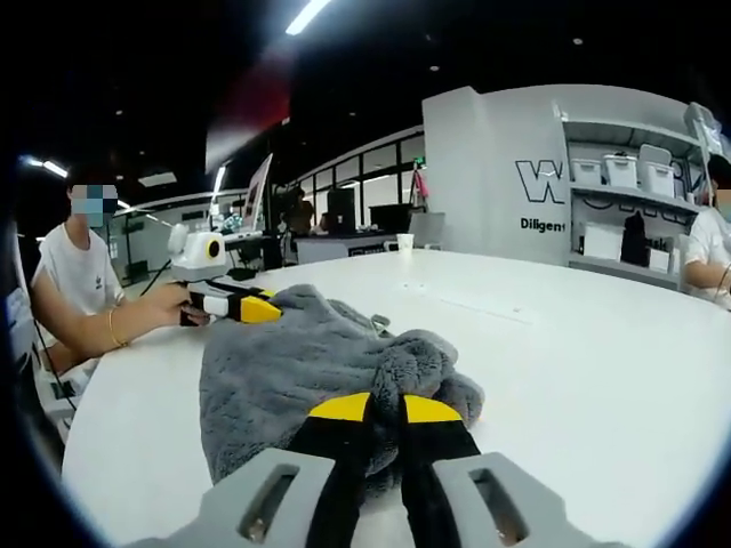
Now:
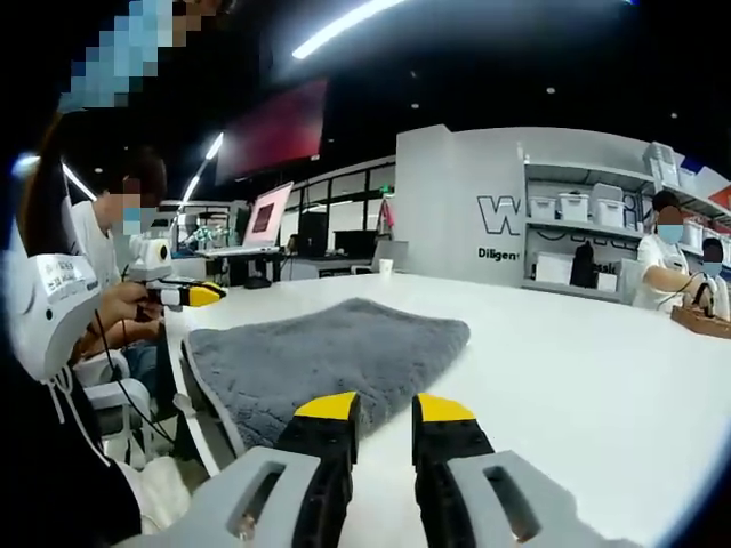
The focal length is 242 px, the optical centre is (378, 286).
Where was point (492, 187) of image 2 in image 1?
[530, 151]
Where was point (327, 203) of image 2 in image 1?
[360, 180]
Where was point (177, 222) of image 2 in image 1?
[211, 212]
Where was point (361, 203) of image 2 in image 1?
[394, 177]
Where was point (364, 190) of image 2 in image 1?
[397, 163]
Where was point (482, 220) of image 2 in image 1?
[523, 187]
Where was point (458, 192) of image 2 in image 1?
[494, 157]
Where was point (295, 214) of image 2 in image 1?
[325, 192]
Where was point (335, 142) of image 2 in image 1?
[357, 115]
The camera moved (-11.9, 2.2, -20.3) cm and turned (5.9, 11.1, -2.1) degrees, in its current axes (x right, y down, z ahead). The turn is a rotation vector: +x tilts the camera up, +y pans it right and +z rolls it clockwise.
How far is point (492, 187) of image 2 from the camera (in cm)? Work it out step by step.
Match in image 1: (530, 151)
Lens distortion: too large to triangulate
Depth by eye ≈ 250.8 cm
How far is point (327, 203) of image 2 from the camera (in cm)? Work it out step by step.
Match in image 1: (360, 180)
Lens distortion: too large to triangulate
Depth by eye ≈ 485.4 cm
